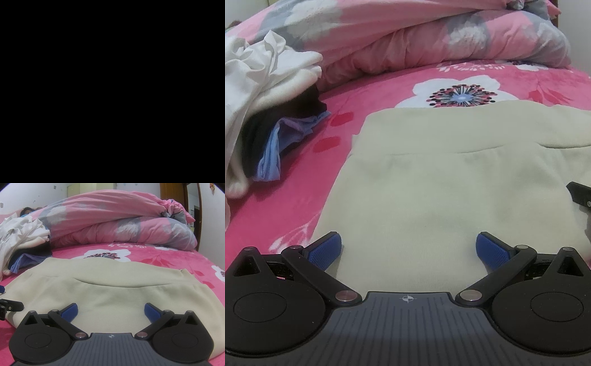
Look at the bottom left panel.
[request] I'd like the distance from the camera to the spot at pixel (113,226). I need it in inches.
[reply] 20.6
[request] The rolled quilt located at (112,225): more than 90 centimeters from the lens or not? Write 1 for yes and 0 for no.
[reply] 0
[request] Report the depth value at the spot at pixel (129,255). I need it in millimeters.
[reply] 404
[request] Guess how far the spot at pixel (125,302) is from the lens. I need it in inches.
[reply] 6.0
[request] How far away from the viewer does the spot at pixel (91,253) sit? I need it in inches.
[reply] 17.2
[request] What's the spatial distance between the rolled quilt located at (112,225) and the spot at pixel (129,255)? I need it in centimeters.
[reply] 24.8
